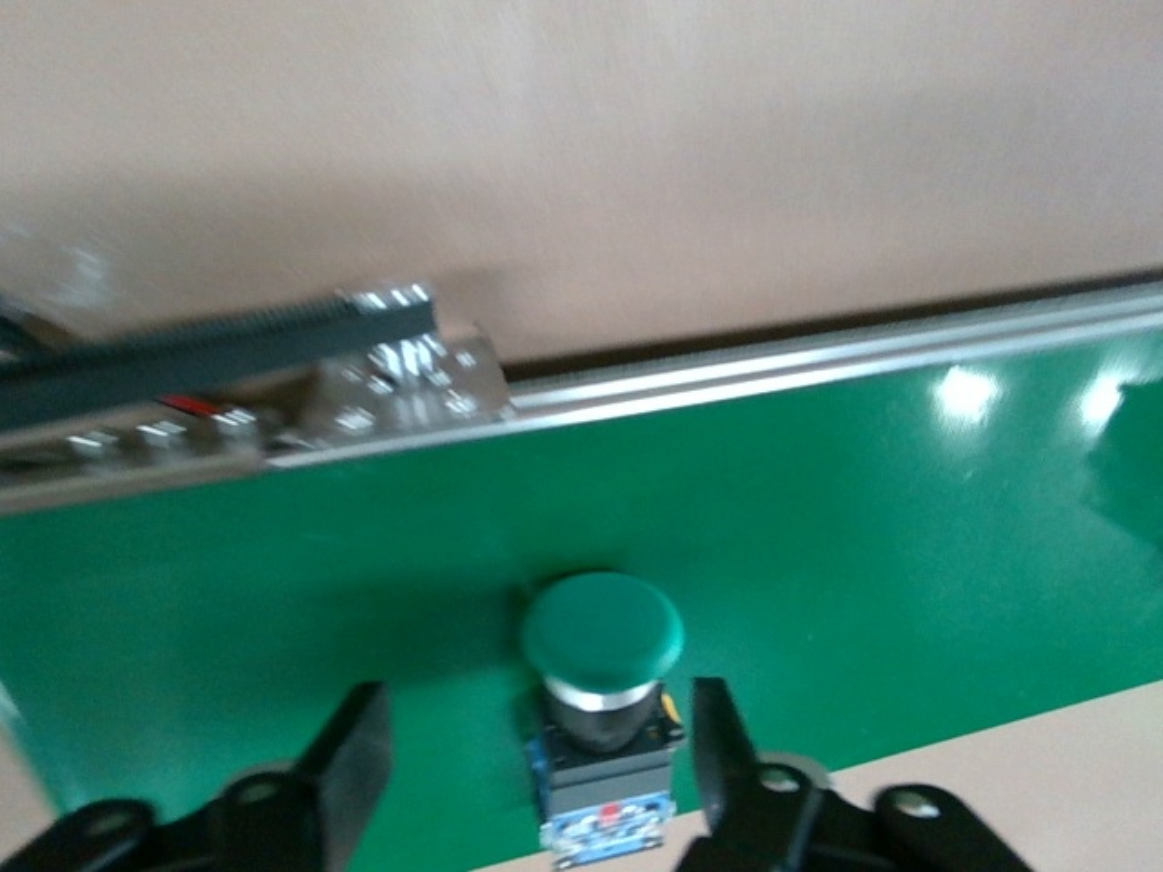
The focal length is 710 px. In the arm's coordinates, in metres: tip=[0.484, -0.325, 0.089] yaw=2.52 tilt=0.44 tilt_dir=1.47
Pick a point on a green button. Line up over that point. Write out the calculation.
Green button: at (604, 631)
Spot straight below the gripper: (532, 665)
Offset right in the image ≈ 0.020 m
Offset up in the image ≈ 0.007 m
Image right, in the arm's axes = (cos(yaw), sin(yaw)) = (cos(2.52), sin(2.52)) = (-0.813, 0.582)
Image up, in the arm's axes = (-sin(yaw), cos(yaw)) = (-0.582, -0.813)
Move = offset right × image right + offset up × image up = 0.020 × (-0.813, 0.582) + 0.007 × (-0.582, -0.813) = (-0.020, 0.006) m
Target = tip + move = (0.484, -0.325) + (-0.020, 0.006) = (0.464, -0.319) m
Distance to move = √((-0.020)² + 0.006²) = 0.021 m
Lined up already (within 0.02 m)? 0.021 ≥ 0.02, so no
